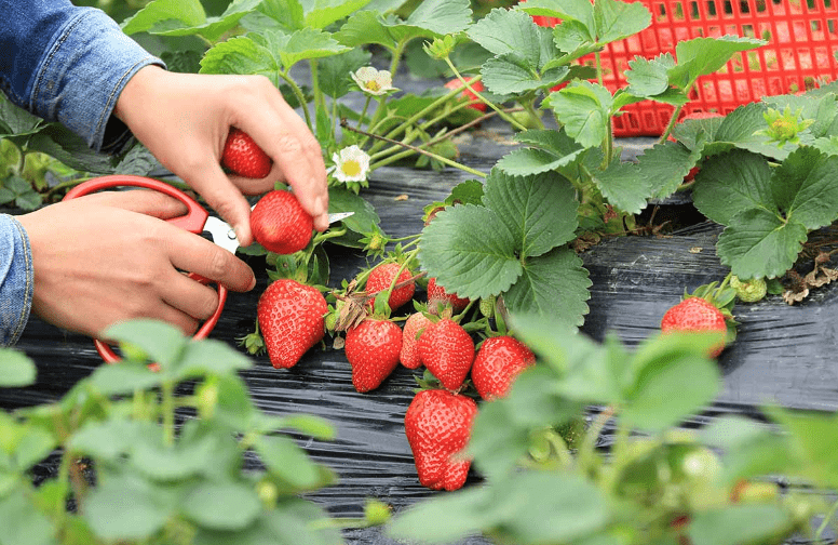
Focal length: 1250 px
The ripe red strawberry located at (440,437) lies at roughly 22.6 inches from the camera.
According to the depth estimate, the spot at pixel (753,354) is 22.8 inches from the camera.
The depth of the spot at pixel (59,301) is 24.6 inches.
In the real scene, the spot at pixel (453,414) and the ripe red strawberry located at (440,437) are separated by 0.5 inches, point to point.
